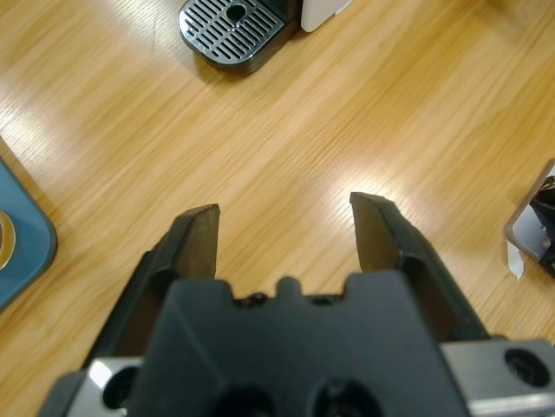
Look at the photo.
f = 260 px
Q1. Give me the depth of the spot at pixel x=84, y=187. In cm, please. No need to be exact. Just the number.
A1. 23

Q2. Give me the depth of the spot at pixel x=119, y=128. In cm, please. No need to be exact. Just the number.
A2. 24

Q3. Give me the depth of the spot at pixel x=100, y=298. In cm, please. No need to be exact. Just the number.
A3. 22

Q4. Give me the depth of the spot at pixel x=489, y=317. In cm, please. No need to be exact. Just the number.
A4. 24

Q5. Give me the depth of the spot at pixel x=166, y=392. In cm, please. No need to be exact. Just the number.
A5. 4

